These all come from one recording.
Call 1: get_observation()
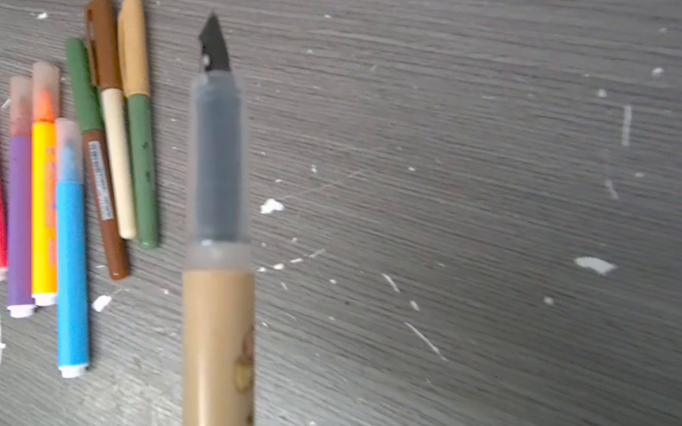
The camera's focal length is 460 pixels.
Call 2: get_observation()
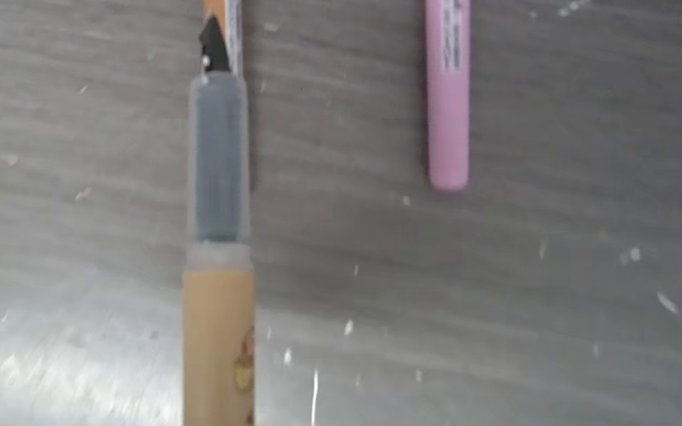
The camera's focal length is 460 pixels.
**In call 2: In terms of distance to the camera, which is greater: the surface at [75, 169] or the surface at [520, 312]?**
The surface at [520, 312].

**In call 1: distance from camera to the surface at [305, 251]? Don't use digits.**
Twenty-two centimetres.

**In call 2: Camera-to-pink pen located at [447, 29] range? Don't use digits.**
Fourteen centimetres.

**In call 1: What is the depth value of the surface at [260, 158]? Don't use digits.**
Twenty-three centimetres.

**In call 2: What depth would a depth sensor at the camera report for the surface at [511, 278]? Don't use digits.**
Sixteen centimetres.

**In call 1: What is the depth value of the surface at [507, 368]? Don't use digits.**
Twenty-two centimetres.

